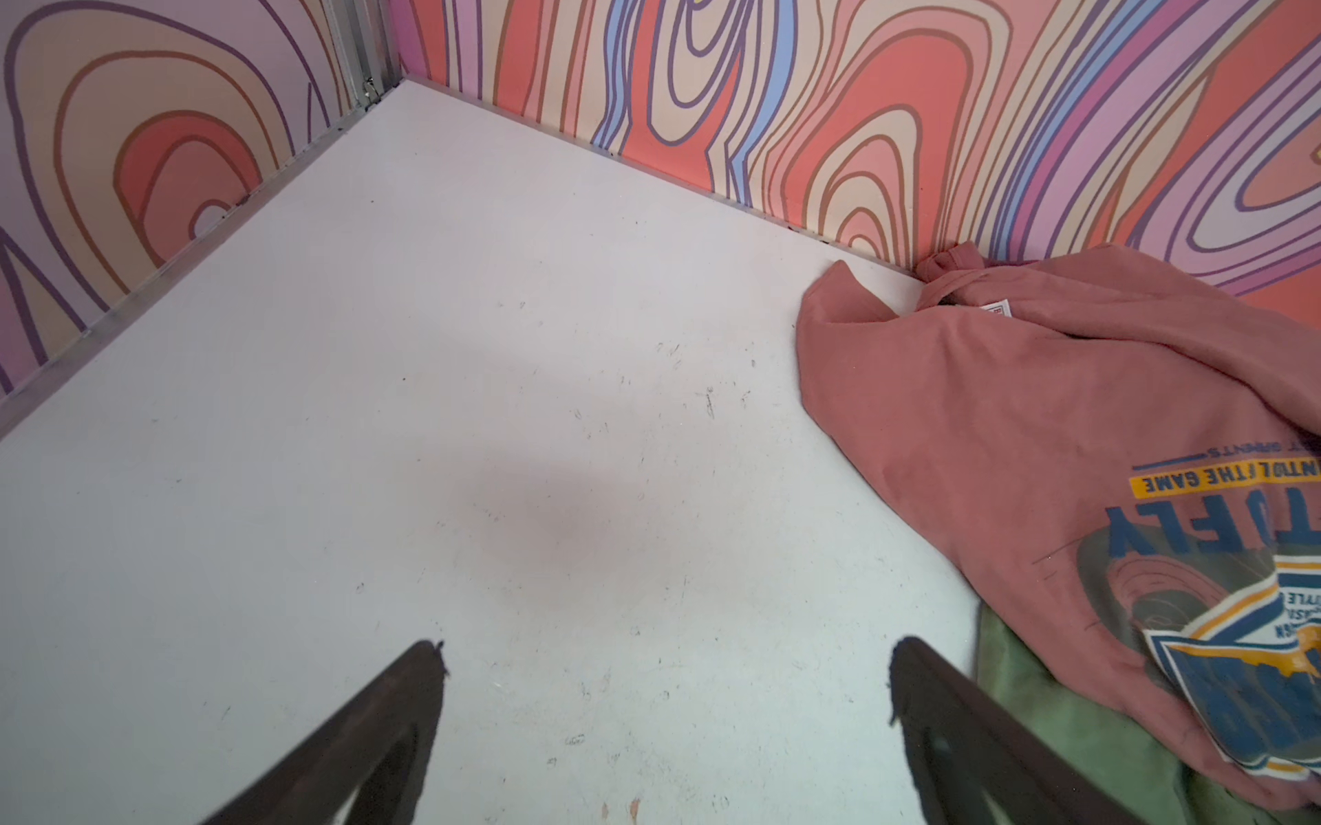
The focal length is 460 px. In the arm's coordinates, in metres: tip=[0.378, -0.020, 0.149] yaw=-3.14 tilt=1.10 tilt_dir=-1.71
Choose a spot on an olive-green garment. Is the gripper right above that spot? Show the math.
Olive-green garment: at (1057, 713)
Spot straight below the gripper: (573, 716)
Offset right in the image ≈ 0.257 m
Offset up in the image ≈ 0.002 m
Image right, in the arm's axes = (cos(yaw), sin(yaw)) = (cos(-3.14), sin(-3.14)) = (-1.000, -0.002)
Image up, in the arm's axes = (-sin(yaw), cos(yaw)) = (0.002, -1.000)
Move = offset right × image right + offset up × image up = 0.257 × (-1.000, -0.002) + 0.002 × (0.002, -1.000) = (-0.257, -0.003) m
Target = tip + move = (0.378, -0.020) + (-0.257, -0.003) = (0.121, -0.023) m
Length of the move = √((-0.257)² + (-0.003)²) = 0.257 m
Lined up (within 0.02 m)? 0.257 ≥ 0.02, so no
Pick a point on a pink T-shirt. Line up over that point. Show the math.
Pink T-shirt: at (1002, 427)
Spot straight below the gripper: (573, 716)
Offset right in the image ≈ 0.234 m
Offset up in the image ≈ 0.136 m
Image right, in the arm's axes = (cos(yaw), sin(yaw)) = (cos(-3.14), sin(-3.14)) = (-1.000, -0.002)
Image up, in the arm's axes = (-sin(yaw), cos(yaw)) = (0.002, -1.000)
Move = offset right × image right + offset up × image up = 0.234 × (-1.000, -0.002) + 0.136 × (0.002, -1.000) = (-0.234, -0.136) m
Target = tip + move = (0.378, -0.020) + (-0.234, -0.136) = (0.144, -0.156) m
Length of the move = √((-0.234)² + (-0.136)²) = 0.271 m
Lined up to begin with (within 0.02 m)? 0.271 ≥ 0.02, so no
